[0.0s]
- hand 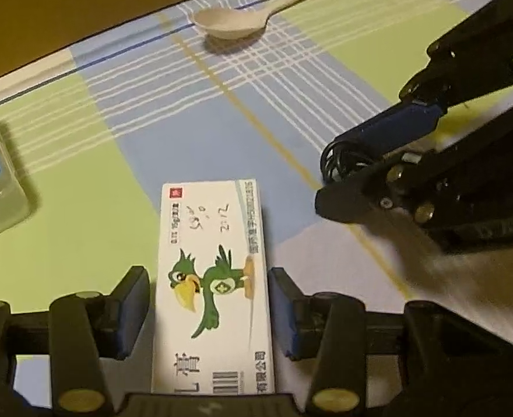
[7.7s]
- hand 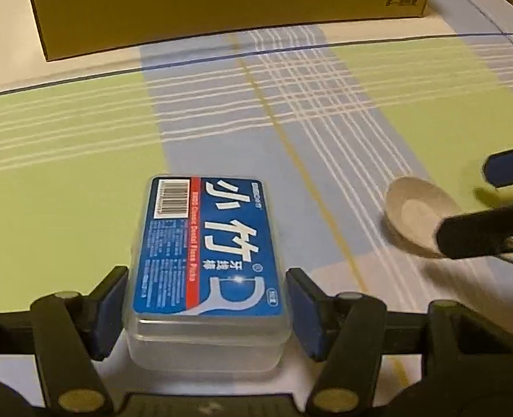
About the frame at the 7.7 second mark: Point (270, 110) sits 0.254 meters from the camera.
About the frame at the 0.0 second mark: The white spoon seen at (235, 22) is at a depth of 0.264 meters.
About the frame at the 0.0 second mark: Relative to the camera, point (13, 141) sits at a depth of 0.208 meters.
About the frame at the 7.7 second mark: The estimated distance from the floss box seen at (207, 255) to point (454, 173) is 0.176 meters.
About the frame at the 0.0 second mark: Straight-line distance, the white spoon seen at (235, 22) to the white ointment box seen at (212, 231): 0.170 meters.
